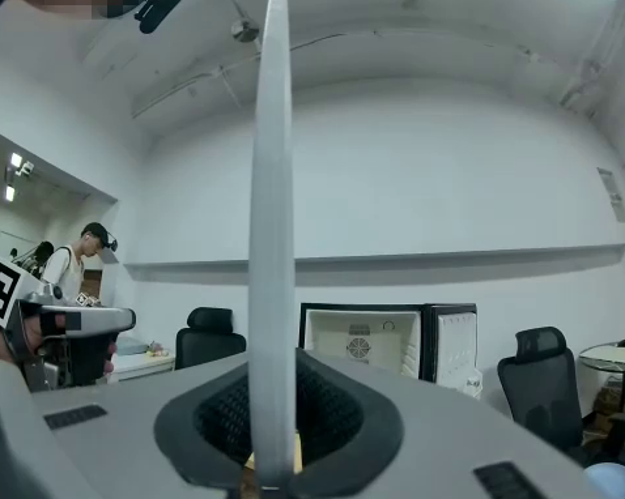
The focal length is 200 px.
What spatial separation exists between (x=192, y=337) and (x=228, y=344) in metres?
0.279

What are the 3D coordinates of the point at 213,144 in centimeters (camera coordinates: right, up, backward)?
(-94.1, 105.2, -166.9)

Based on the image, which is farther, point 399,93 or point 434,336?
point 399,93

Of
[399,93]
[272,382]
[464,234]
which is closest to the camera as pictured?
[272,382]

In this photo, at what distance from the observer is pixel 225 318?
1.174m

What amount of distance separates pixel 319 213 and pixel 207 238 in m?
0.852

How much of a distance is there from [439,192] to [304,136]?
1.051 metres

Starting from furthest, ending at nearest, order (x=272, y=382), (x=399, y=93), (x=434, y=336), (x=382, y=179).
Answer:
(x=399, y=93), (x=382, y=179), (x=434, y=336), (x=272, y=382)

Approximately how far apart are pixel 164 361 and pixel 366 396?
1.570 metres

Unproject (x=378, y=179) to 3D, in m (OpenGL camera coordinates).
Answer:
(0.424, 0.442, -1.214)

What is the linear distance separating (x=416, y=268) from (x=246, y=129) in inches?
70.82

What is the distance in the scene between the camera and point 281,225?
0.070 m

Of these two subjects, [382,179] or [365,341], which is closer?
[365,341]

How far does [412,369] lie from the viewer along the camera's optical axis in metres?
0.572

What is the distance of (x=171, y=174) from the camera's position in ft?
5.580

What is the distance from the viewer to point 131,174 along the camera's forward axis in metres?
1.686

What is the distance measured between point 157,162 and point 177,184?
72.0cm

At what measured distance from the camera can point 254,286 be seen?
0.068 meters

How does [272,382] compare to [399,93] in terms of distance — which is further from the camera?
[399,93]

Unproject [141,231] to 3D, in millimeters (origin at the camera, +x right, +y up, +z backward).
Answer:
(-1721, 199, -1575)

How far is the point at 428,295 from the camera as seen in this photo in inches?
43.71

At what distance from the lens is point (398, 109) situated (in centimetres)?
135.6

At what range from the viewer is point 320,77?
61.32 inches
